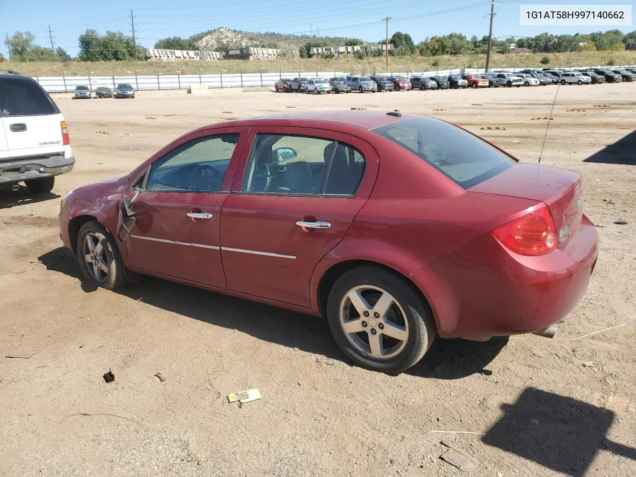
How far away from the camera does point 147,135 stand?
62.3ft

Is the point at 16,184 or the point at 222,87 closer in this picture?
the point at 16,184

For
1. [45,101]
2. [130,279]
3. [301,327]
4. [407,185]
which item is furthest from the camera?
[45,101]

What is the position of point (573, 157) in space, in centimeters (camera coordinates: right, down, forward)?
(587, -186, 1220)

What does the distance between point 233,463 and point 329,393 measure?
0.81m

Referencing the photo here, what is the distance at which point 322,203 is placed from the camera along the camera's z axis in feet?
11.8

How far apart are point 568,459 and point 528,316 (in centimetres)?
77

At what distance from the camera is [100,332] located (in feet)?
14.5

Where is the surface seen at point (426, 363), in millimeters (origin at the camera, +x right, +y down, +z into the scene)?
(758, 873, 3701)

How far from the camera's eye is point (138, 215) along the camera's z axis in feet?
15.4

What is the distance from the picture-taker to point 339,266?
141 inches

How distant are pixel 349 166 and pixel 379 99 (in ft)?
127

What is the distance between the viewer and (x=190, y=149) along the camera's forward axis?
4.64m

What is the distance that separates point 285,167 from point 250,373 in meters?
1.55

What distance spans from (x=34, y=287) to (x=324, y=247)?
3521 mm

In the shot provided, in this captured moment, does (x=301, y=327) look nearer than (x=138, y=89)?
Yes

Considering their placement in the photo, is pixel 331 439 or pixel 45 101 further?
pixel 45 101

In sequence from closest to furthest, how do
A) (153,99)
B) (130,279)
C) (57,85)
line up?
(130,279) → (153,99) → (57,85)

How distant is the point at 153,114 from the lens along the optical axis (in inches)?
1185

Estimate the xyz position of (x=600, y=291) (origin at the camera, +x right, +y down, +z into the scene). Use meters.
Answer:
(2.52, 0.48, 4.71)

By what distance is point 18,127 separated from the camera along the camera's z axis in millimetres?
8414

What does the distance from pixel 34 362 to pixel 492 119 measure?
21871 mm

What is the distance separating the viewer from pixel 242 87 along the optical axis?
69062 mm
